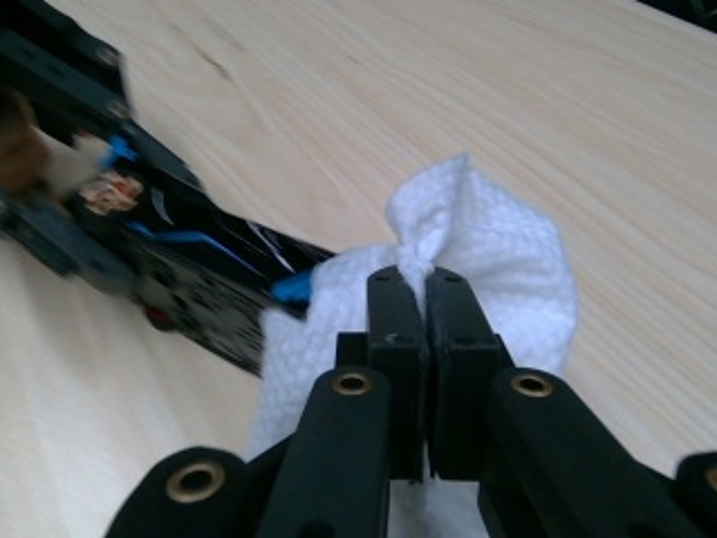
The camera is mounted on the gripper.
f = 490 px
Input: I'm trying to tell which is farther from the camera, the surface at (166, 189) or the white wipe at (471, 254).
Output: The surface at (166, 189), by depth.
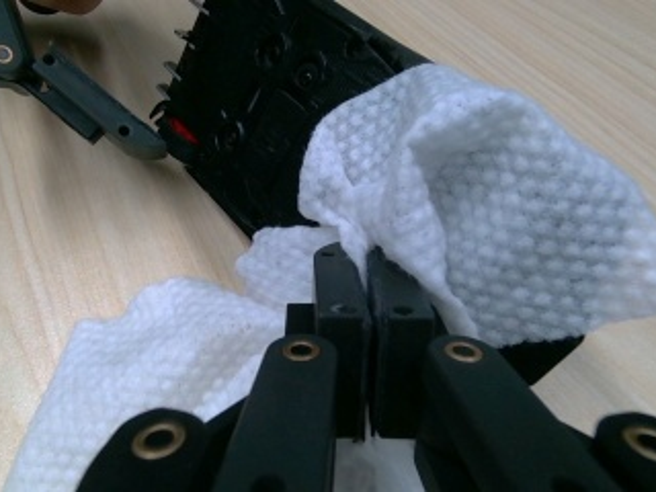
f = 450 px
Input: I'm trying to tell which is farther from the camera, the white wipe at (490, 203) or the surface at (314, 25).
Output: The surface at (314, 25), by depth.
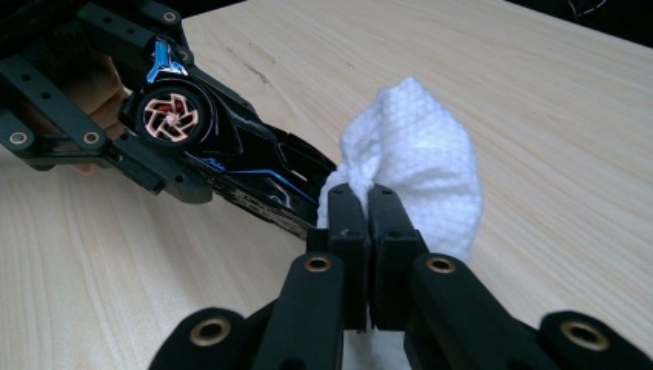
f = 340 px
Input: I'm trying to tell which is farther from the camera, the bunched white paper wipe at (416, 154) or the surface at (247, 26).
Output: The surface at (247, 26), by depth.
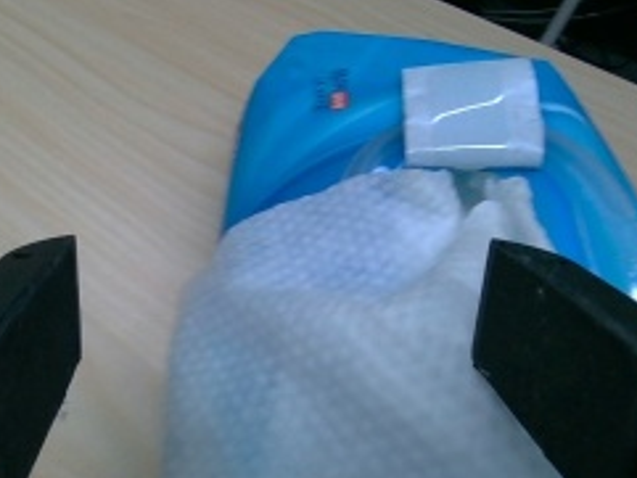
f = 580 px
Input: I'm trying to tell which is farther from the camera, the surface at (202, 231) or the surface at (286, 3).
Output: The surface at (286, 3), by depth.
